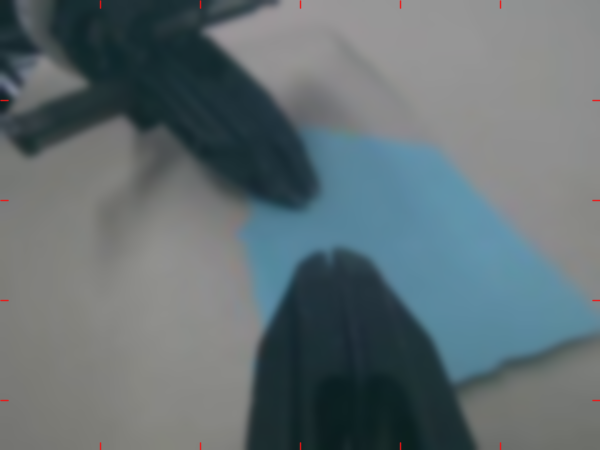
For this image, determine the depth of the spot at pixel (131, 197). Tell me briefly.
About 16.7 cm from the camera.
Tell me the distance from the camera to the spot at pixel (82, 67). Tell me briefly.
Estimated at 13.9 cm.
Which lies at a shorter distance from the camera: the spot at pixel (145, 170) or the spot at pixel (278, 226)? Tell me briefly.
Looks like the spot at pixel (278, 226).
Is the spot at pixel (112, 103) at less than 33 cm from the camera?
yes
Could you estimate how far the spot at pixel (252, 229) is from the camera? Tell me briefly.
13.6 cm, roughly.
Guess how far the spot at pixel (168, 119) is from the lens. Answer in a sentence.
I'd estimate 13.1 cm.
